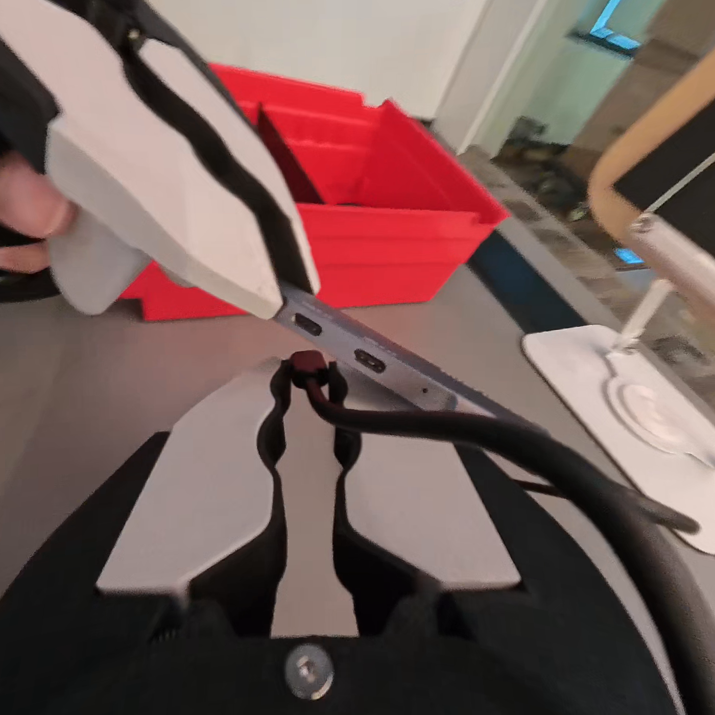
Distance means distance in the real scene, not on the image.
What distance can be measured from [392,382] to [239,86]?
1.250ft

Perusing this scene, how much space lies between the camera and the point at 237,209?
98 millimetres

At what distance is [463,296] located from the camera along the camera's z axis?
18.03 inches

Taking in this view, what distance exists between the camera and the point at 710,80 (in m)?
0.328

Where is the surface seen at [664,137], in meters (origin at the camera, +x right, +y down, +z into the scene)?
(0.219, -0.158, 0.338)

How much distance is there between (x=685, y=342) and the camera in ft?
7.882

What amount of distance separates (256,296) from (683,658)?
0.091m

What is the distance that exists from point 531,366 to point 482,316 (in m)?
0.070

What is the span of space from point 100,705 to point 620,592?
0.332 m

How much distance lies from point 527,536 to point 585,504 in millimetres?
31

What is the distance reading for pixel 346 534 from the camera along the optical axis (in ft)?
0.230

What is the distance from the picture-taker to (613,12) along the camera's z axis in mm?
3602

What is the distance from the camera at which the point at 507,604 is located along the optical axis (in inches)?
2.44

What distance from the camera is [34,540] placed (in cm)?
17.5

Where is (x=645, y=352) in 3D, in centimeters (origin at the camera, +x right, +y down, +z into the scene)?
(32.7, -0.3, 51.8)

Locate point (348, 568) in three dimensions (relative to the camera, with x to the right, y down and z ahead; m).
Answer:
(-0.002, 0.038, 0.072)

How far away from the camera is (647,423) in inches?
15.81
